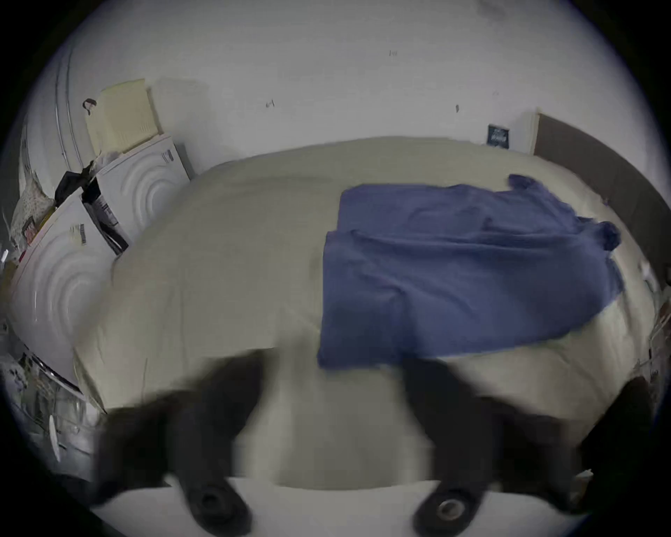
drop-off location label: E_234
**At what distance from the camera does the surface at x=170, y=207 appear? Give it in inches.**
22.8 inches.

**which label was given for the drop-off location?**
The drop-off location label is E_234.

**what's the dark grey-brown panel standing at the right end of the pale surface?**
It looks like the headboard of a bed.

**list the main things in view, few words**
blue cloth, bed with pale sheet, headboard, white cabinets or appliances, black gripper arms

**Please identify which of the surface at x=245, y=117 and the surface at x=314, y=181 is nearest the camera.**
The surface at x=314, y=181.

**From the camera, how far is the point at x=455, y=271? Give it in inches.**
8.0 inches.

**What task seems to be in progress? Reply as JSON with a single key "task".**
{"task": "folding or spreading out a piece of fabric"}

